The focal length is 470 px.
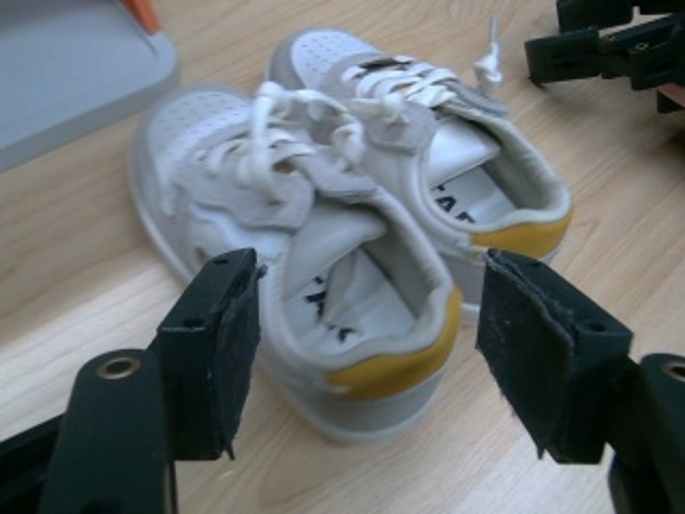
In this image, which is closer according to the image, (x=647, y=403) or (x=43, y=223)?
(x=647, y=403)

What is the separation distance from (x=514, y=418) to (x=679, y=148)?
201mm

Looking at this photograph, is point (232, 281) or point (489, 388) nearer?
point (232, 281)

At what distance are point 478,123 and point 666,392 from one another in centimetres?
13.3

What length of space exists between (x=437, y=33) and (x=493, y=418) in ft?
0.741

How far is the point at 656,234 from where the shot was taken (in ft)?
0.797

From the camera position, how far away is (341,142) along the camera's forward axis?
0.485 ft

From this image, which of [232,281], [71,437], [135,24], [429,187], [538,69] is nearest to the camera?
[71,437]

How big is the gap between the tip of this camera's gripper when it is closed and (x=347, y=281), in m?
0.053

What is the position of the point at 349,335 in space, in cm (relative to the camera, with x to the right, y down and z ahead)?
(0.2, 2.8, 16.6)

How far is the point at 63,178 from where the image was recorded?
201mm

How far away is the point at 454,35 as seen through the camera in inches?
11.38

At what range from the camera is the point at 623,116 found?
0.281m

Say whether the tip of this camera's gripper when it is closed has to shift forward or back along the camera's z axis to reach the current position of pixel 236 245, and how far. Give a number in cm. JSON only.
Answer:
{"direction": "forward", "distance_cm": 2.6}

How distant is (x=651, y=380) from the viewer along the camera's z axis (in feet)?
0.215

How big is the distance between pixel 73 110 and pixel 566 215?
0.211m

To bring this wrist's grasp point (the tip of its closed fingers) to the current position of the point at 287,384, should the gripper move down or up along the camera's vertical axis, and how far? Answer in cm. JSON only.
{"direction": "down", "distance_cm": 3.2}

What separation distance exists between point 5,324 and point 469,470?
184 millimetres

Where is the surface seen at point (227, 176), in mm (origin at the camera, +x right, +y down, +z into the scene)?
(-36, -25, 145)

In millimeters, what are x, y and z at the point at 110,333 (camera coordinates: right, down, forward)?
(-90, 29, 176)

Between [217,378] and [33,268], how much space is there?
0.501ft

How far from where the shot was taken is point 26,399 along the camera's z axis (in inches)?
6.33

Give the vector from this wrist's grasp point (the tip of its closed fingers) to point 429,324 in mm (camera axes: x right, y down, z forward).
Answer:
(17, 10, 6)

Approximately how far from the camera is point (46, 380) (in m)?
0.165

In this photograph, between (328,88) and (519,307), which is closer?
(519,307)

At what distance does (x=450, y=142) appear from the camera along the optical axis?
0.173 metres

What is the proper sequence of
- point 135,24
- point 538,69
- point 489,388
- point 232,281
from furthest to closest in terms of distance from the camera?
point 538,69 > point 135,24 > point 489,388 > point 232,281
